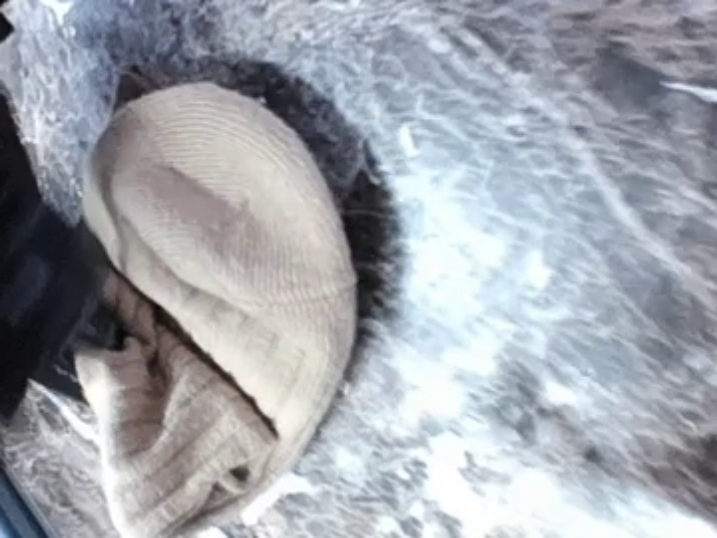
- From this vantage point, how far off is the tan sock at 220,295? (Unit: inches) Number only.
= 5.1
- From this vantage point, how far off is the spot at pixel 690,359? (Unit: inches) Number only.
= 3.8
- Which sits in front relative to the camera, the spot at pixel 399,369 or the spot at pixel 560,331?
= spot at pixel 560,331
